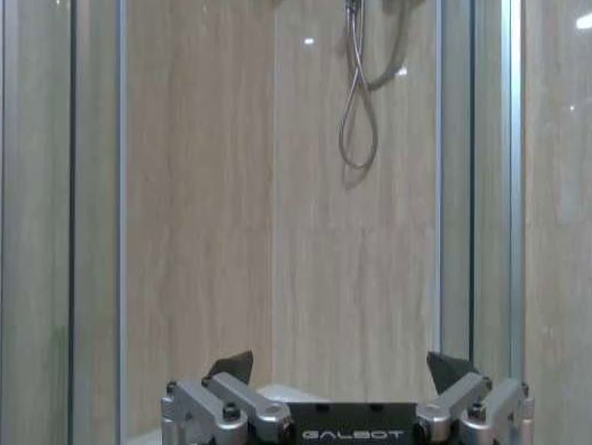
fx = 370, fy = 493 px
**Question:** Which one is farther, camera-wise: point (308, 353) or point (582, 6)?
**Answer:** Point (308, 353).

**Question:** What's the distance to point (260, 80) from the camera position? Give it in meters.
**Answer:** I'd estimate 1.39 m.

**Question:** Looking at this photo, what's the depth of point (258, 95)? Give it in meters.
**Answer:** I'd say 1.38 m.

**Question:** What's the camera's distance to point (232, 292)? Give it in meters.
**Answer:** I'd estimate 1.25 m.

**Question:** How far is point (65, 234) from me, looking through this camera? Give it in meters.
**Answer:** Approximately 0.57 m.

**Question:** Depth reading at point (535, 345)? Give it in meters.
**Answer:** The depth is 0.84 m.

